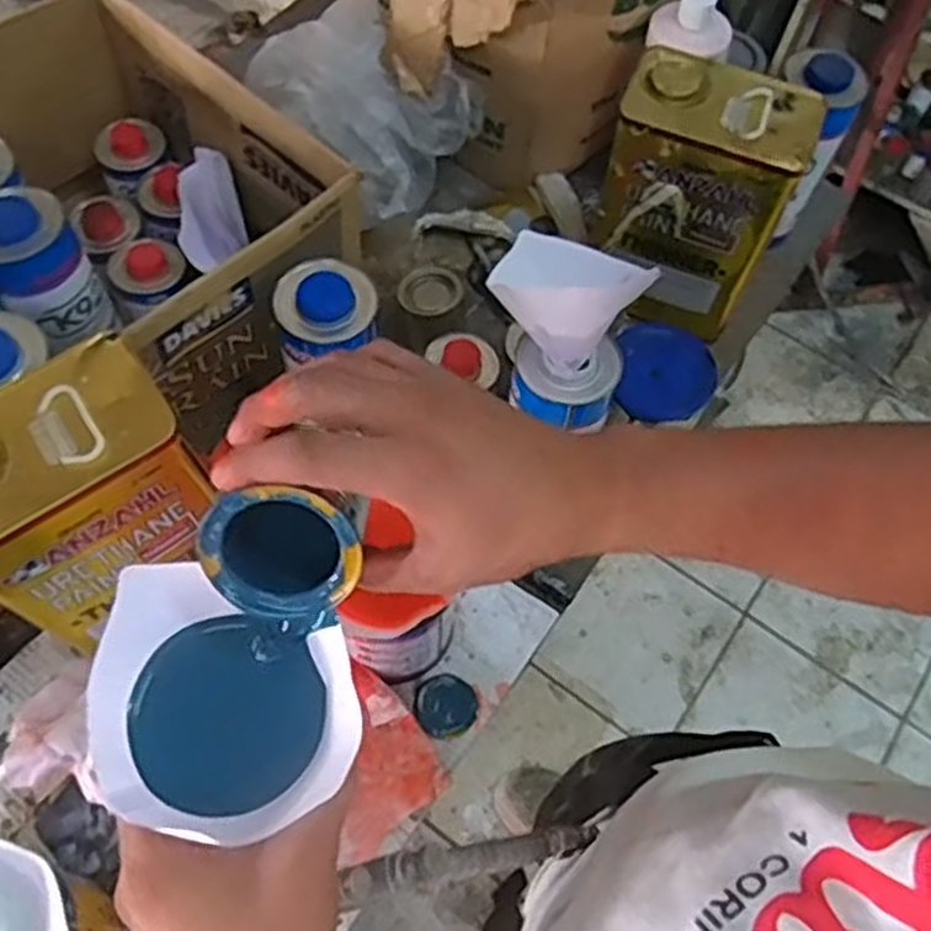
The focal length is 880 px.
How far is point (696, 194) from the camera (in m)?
0.803
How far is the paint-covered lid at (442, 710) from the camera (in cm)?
74.4
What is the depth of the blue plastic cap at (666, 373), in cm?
80.4
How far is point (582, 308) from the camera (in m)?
0.626
